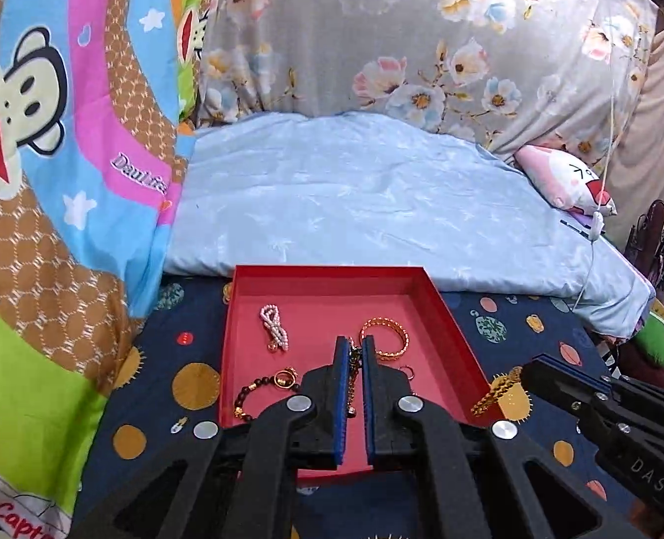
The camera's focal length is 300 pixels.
Input: What's the distance from my viewpoint to pixel <133, 396>, in inches? Format: JSON
Output: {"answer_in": 9.4}
Input: Judge whether pixel <253, 230> lies more than 30 inches away from the camera. Format: JSON
Output: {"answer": false}
Input: what is distance of pixel <236, 160> to the camera
I need it in inches. Format: JSON
Output: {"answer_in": 25.0}
Input: what depth is pixel <499, 412> at
I need it in inches. Format: JSON
Output: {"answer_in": 8.8}
